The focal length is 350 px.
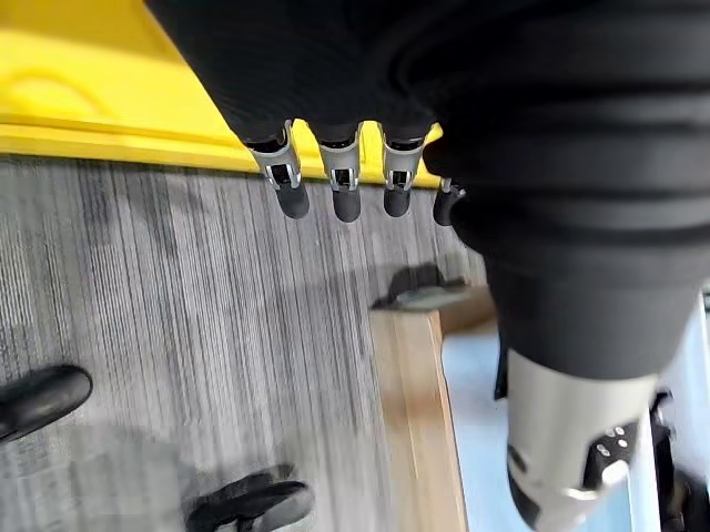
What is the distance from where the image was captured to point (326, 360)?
0.659m

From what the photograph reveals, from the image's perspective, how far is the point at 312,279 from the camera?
659mm

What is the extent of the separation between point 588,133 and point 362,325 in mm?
662

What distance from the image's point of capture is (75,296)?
1.596 feet

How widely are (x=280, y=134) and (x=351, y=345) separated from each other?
58.8 cm

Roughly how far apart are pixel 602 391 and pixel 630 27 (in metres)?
0.055

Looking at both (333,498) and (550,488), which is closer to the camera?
(550,488)

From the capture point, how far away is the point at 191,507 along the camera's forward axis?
0.544m

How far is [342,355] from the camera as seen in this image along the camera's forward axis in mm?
671

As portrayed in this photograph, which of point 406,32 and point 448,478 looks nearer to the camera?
point 406,32

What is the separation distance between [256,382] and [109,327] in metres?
0.234

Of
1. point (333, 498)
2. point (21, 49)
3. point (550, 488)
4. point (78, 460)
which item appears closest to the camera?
point (550, 488)

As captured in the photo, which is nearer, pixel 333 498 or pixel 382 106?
pixel 382 106

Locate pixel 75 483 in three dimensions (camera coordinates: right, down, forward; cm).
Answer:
(-39.8, 27.5, 48.0)

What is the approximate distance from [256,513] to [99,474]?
0.236 metres

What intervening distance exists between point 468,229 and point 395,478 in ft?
2.545

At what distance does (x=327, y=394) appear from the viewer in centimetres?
65.1

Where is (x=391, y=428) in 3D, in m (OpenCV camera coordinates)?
(0.059, 0.299, 0.728)

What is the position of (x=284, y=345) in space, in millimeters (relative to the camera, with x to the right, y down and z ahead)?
(-142, 108, 628)

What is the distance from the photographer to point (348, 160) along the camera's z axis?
15.2 centimetres

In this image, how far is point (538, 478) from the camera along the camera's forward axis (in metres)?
0.075

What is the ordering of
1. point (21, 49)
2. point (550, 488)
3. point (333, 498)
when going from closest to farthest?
point (550, 488) < point (21, 49) < point (333, 498)

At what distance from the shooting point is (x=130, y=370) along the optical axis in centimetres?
51.5
